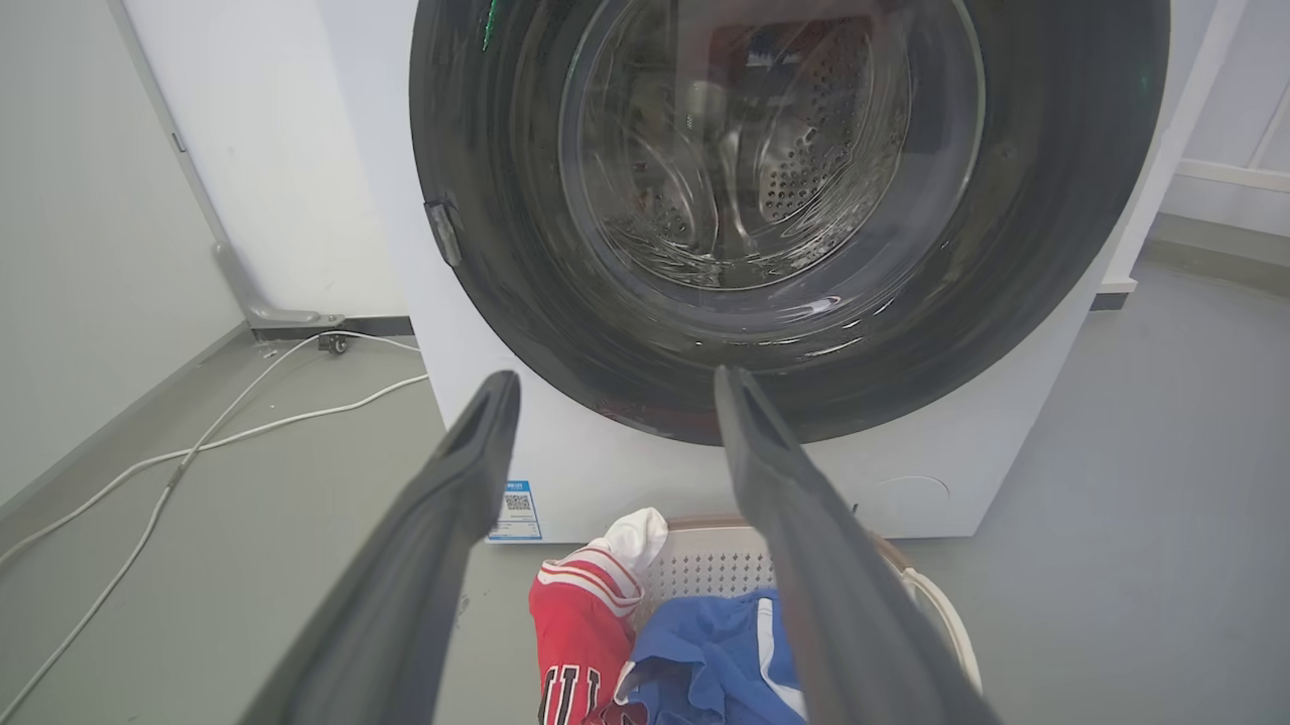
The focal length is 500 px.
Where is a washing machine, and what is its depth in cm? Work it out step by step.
Position in the image: (794, 189)
Edge pixels: (399, 270), (1104, 270)
Span in the image = 1104 - 399 = 705 px
Actual span ≈ 59.7 cm
Distance = focal length · actual span / span in the image = 500 · 59.7 / 705 = 42.3 cm
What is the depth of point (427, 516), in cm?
7.3
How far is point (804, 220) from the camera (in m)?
0.43
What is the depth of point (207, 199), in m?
0.98
